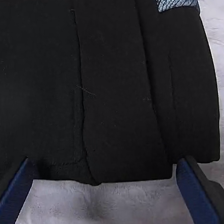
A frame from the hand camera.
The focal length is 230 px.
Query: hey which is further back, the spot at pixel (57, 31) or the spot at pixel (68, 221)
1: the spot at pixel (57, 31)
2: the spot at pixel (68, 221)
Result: 2
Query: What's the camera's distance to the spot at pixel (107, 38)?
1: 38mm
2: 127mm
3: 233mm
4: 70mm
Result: 2
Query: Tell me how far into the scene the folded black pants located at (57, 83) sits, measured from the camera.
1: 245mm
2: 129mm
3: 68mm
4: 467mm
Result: 2
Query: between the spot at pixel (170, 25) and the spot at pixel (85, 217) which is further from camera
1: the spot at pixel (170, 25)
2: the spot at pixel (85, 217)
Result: 2
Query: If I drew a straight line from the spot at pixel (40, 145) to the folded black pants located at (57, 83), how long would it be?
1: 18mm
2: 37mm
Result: 2
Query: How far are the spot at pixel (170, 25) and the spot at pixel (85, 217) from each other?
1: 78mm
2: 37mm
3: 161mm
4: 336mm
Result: 3
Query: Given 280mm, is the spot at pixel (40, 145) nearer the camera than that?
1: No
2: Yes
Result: 2
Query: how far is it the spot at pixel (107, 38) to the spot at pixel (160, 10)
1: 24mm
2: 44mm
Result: 2
